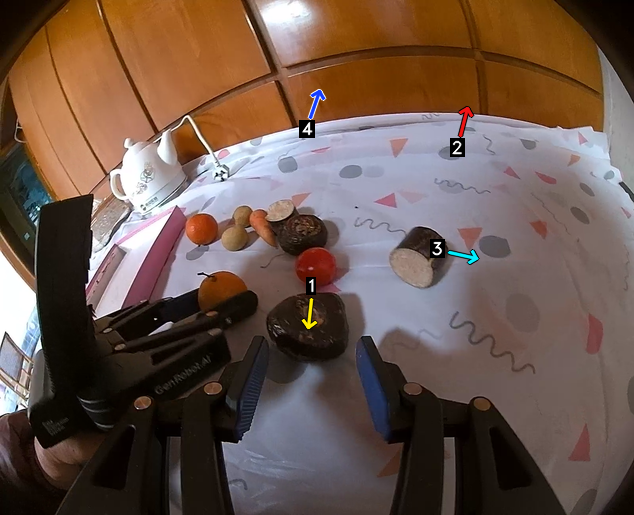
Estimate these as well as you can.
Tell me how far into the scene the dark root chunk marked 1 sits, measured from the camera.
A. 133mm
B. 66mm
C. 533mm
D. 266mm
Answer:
A
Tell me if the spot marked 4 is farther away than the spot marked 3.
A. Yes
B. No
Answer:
A
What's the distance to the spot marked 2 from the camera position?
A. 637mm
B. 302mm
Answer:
B
